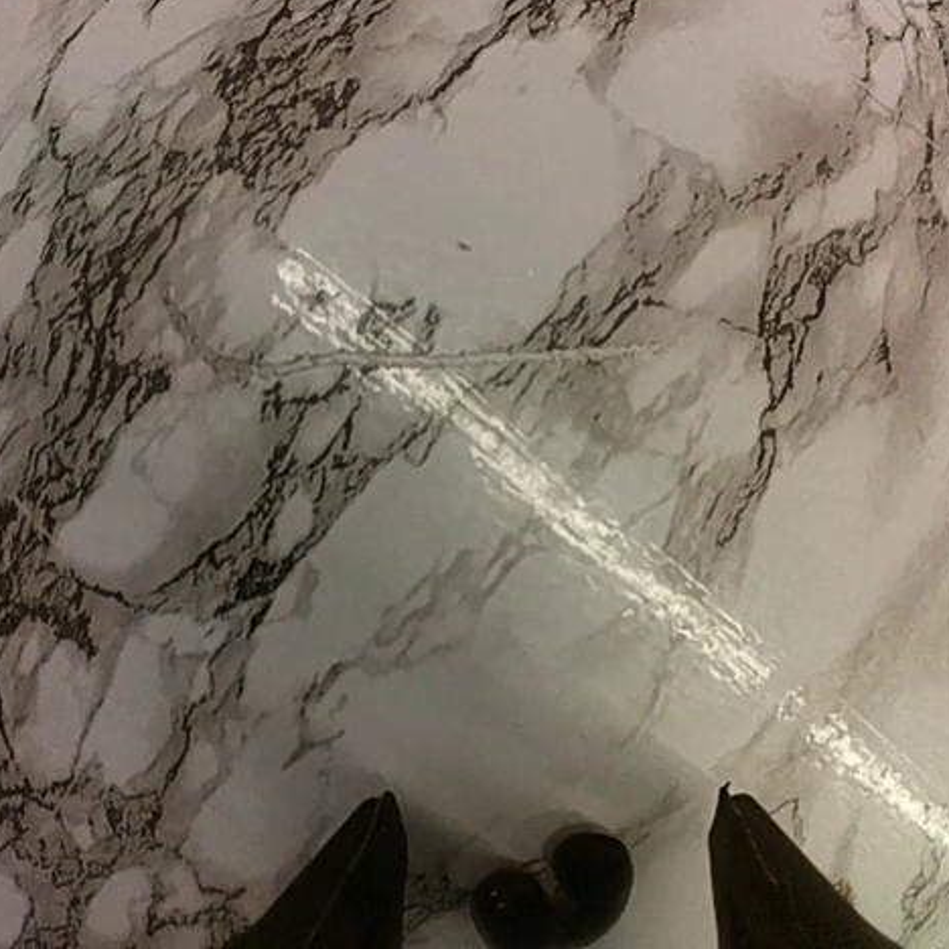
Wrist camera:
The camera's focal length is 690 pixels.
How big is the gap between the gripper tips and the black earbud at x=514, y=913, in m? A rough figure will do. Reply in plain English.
Distance from the fingertips to the black earbud at x=514, y=913: 0.02 m.

